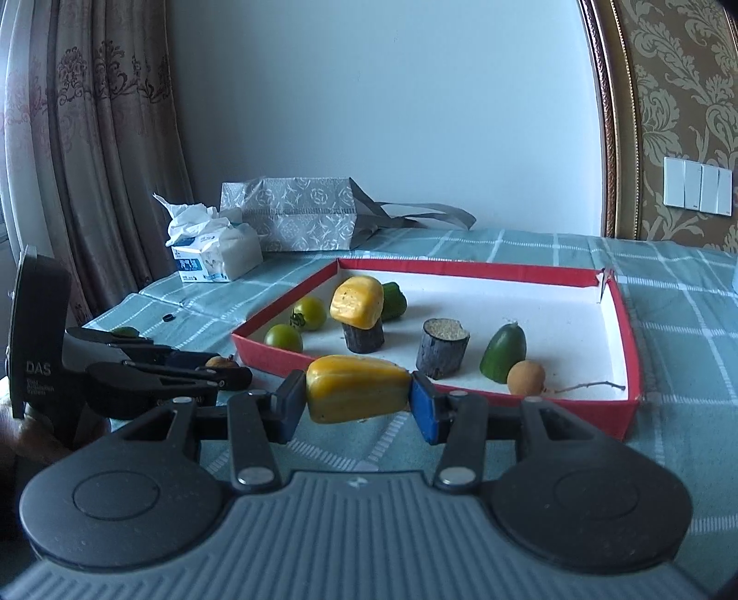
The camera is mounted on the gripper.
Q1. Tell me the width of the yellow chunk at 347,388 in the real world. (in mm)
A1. 24 millimeters

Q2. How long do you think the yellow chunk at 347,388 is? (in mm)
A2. I'd say 37 millimeters.

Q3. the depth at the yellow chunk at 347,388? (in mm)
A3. It's 118 millimeters away.

